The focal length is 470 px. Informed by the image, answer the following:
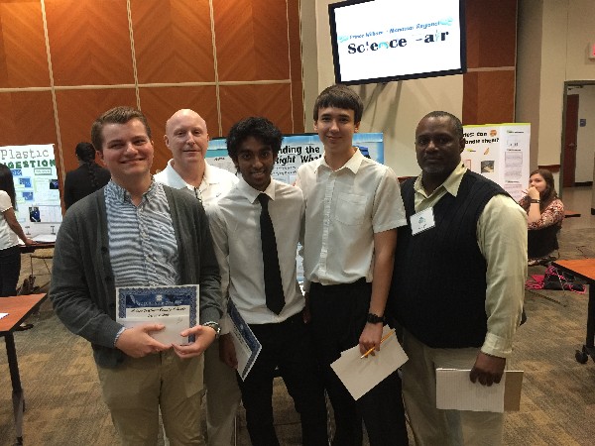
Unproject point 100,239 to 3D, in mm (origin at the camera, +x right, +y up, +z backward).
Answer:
(-628, -52, -1503)

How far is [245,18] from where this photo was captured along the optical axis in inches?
275

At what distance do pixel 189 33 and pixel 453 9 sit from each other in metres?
4.35

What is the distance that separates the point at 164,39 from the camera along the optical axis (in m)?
6.86

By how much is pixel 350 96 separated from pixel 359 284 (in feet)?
2.43

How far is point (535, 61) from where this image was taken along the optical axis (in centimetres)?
732

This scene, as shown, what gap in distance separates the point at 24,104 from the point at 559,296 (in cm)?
727

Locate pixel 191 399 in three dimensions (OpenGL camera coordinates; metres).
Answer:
(-0.38, -0.64, -1.70)

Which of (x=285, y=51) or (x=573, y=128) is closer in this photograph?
(x=285, y=51)

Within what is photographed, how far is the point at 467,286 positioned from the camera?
1.71 m

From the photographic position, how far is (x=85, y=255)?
151 cm

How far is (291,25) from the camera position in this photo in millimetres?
7113

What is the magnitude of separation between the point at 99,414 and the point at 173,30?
5.66 meters

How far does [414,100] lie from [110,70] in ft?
15.1

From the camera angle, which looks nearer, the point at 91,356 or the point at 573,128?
the point at 91,356

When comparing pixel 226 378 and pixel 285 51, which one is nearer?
pixel 226 378

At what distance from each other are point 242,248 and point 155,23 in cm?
609

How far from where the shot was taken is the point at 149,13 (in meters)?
6.79

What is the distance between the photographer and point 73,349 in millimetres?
3883

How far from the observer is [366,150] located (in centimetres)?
350

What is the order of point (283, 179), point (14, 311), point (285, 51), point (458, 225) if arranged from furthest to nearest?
1. point (285, 51)
2. point (283, 179)
3. point (14, 311)
4. point (458, 225)

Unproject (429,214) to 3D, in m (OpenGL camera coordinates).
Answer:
(0.49, 0.03, -1.74)

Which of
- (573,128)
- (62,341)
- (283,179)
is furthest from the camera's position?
(573,128)
